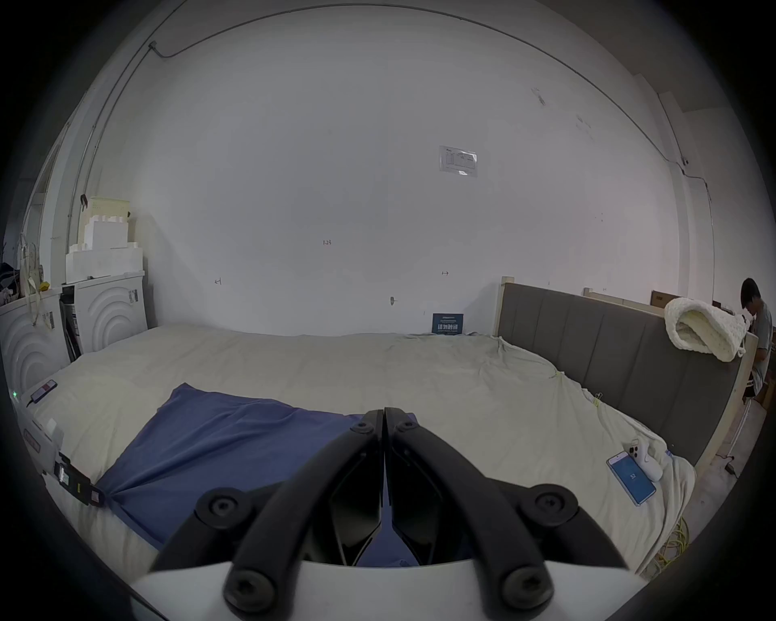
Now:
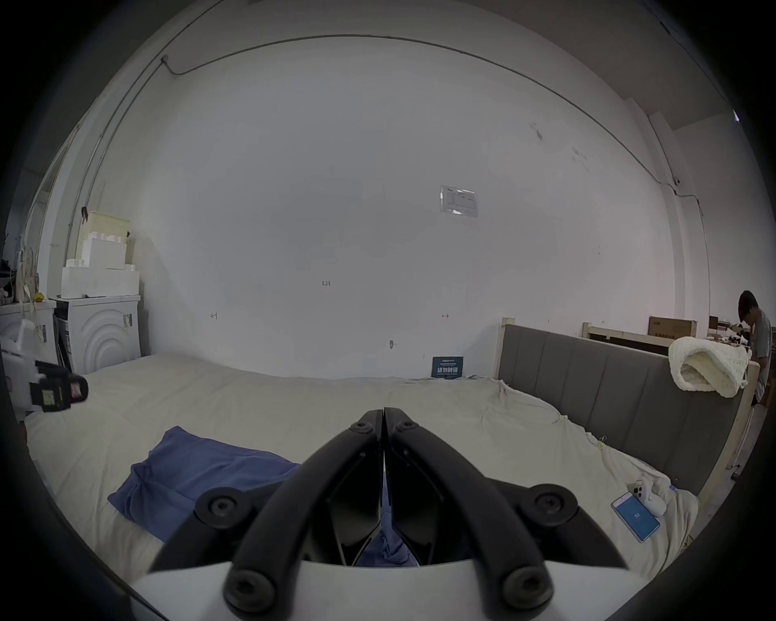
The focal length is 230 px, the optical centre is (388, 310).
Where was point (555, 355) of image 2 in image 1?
[553, 311]
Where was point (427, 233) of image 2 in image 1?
[426, 192]
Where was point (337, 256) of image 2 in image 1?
[337, 216]
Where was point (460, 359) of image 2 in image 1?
[460, 316]
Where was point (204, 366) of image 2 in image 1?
[210, 331]
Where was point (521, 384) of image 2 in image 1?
[519, 340]
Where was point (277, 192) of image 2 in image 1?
[276, 157]
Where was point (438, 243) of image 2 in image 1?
[438, 201]
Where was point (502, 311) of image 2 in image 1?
[502, 271]
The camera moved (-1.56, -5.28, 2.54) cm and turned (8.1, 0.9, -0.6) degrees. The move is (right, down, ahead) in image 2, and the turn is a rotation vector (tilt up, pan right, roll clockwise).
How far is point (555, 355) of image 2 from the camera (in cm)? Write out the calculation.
Same point in image 1: (553, 311)
Lens distortion: too large to triangulate
Estimated depth ≈ 71.1 cm
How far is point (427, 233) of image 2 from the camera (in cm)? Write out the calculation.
Same point in image 1: (426, 192)
Lens distortion: too large to triangulate
Estimated depth ≈ 113.4 cm
